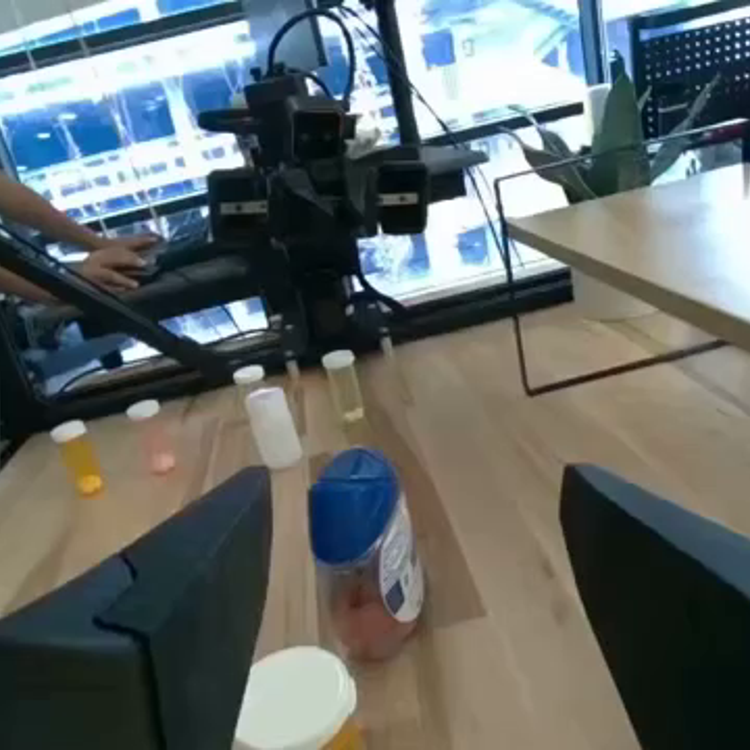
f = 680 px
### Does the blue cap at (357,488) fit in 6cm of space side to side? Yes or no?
Yes.

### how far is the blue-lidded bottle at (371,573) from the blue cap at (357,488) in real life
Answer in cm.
Roughly 4.0cm.

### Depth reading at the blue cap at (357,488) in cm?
Roughly 31.2cm.

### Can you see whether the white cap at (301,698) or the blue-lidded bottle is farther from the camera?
The blue-lidded bottle.

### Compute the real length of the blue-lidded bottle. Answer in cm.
Roughly 10.1cm.

